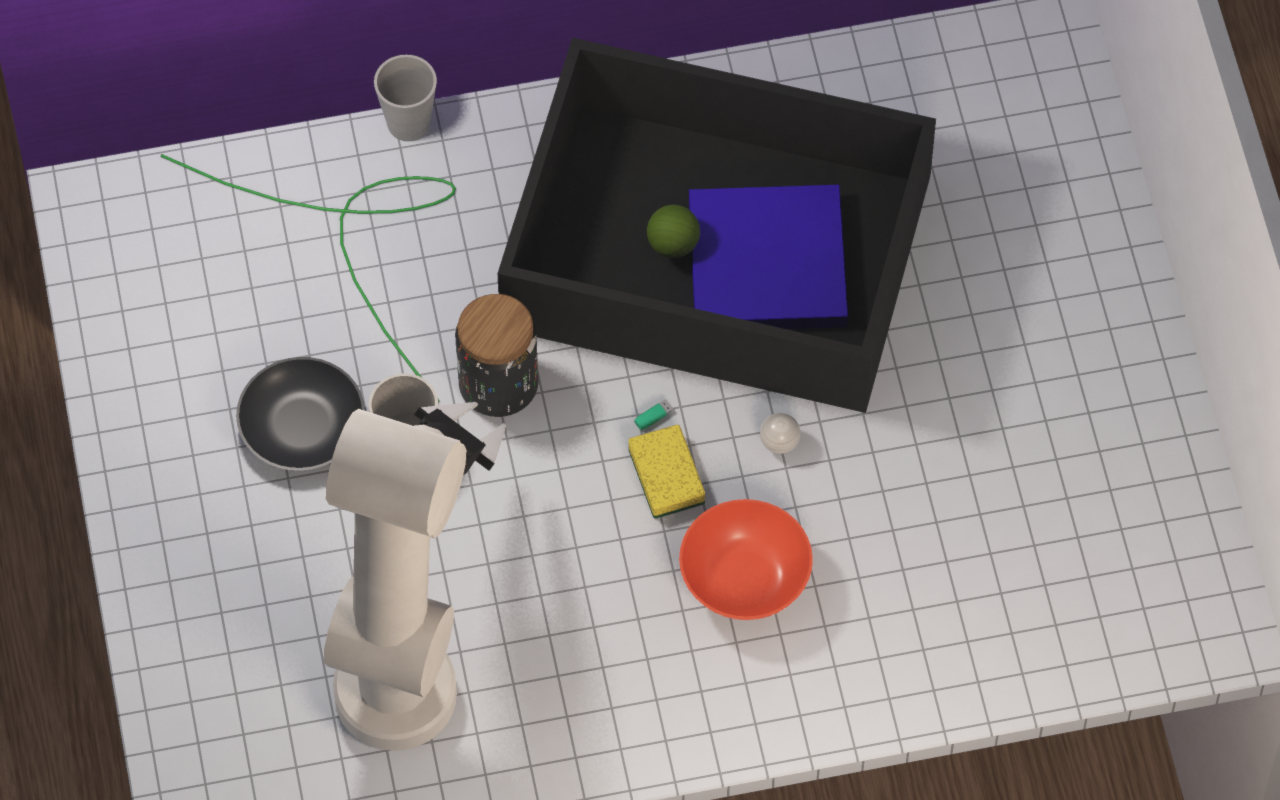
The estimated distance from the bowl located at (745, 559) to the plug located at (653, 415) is 0.2 m.
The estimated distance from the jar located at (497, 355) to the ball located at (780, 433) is 0.3 m.
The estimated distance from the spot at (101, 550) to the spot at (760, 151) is 0.8 m.
